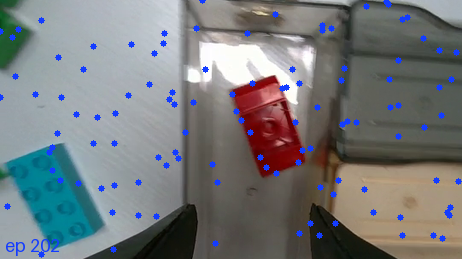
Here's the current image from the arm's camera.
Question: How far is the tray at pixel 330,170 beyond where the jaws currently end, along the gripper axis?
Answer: 1.3in

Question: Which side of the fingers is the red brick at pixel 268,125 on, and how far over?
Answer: right: 0.3in

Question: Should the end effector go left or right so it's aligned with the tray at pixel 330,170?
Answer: right

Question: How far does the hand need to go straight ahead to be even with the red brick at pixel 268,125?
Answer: 3.0in

